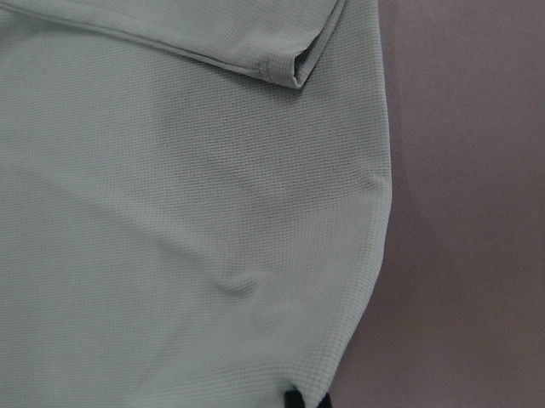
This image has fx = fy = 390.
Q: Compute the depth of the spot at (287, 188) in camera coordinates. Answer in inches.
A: 9.5 inches.
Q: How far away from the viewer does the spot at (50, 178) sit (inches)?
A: 10.6 inches.
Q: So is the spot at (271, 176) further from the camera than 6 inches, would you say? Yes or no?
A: Yes.
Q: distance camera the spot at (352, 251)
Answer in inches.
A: 8.7 inches.
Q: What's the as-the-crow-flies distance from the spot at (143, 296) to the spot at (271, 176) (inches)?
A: 4.4 inches.
